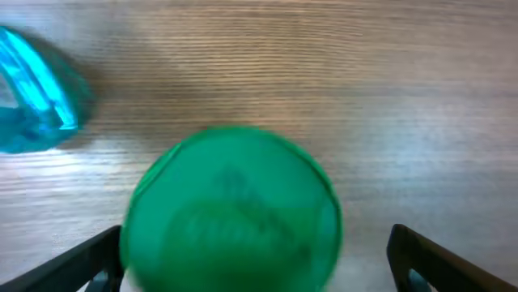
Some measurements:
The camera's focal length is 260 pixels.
If the wrist camera were aimed at the round green lid, which way should it pan to aim at the blue bottle @ <45, 94>, right or left? left
If the arm must stay on the far side of the round green lid from the blue bottle @ <45, 94>, which side of the round green lid should it be on, left or right? right
If the items were listed from top to bottom as they appear in the image, would the blue bottle @ <45, 94> come after the round green lid? no
Does reaching the blue bottle @ <45, 94> with the camera take a longer move than reaching the round green lid? yes
If the round green lid were moved to exactly where the blue bottle @ <45, 94> is, would it look smaller in the photo? yes
